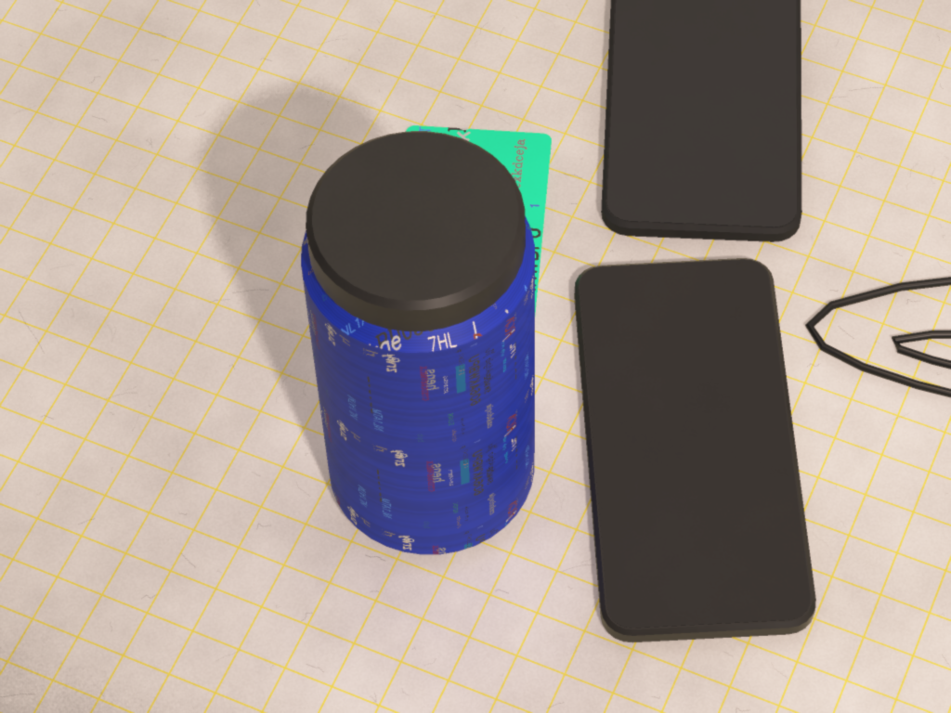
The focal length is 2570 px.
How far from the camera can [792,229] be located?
91.5 cm

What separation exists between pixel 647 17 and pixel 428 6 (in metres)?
0.084

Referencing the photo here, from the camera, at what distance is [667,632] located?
0.829m

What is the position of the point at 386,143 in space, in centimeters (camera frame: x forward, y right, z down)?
(75.8, -2.6, -6.3)

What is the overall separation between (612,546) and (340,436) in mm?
102

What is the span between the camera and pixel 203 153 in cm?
94.5

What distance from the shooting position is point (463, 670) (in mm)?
831

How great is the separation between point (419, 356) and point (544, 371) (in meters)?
0.153

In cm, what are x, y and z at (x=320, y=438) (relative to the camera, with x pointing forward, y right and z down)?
(87.9, -5.3, 2.8)

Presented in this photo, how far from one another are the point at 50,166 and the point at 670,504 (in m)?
0.266

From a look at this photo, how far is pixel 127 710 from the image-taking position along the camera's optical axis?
82.6 cm

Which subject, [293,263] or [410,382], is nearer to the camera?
[410,382]

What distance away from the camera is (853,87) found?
956 mm

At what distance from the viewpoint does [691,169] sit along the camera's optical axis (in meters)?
0.927

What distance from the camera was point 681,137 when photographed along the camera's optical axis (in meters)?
0.934

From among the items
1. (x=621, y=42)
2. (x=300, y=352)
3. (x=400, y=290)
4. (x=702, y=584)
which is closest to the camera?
(x=400, y=290)
